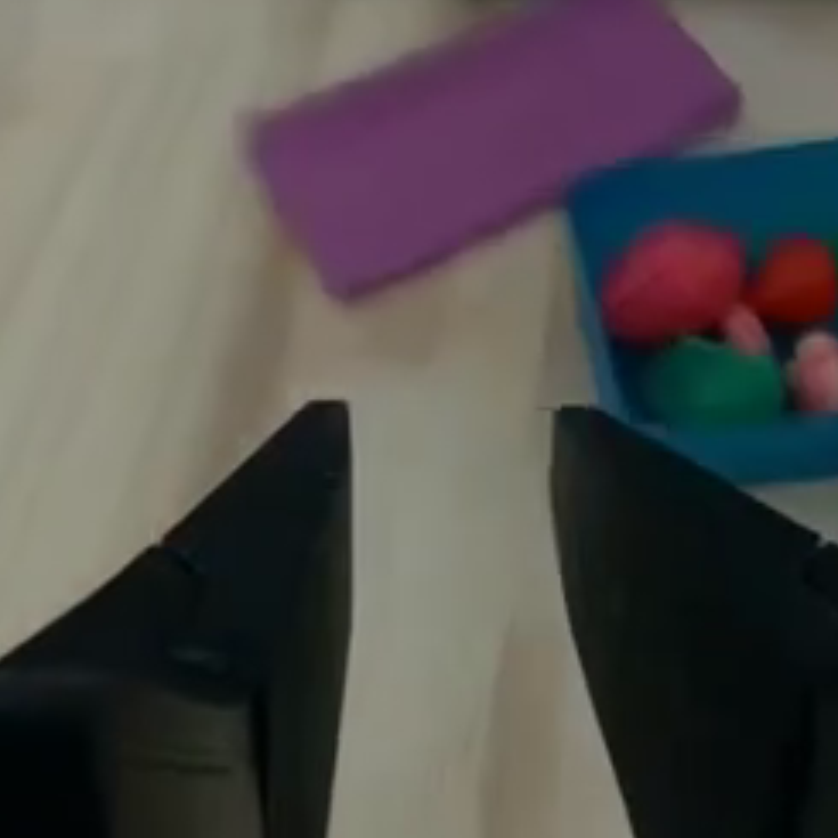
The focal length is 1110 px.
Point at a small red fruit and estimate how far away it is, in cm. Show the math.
Pixel: (795, 295)
Endpoints: (793, 237), (793, 326)
Size in the image = 326 - 237 = 89 px
Real size ~ 3.7 cm
Distance from the camera = focal length * real size / size in the image = 1110 * 3.7 / 89 = 46.1 cm
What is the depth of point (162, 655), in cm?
6.0
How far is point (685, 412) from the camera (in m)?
0.42
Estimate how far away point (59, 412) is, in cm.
49.4
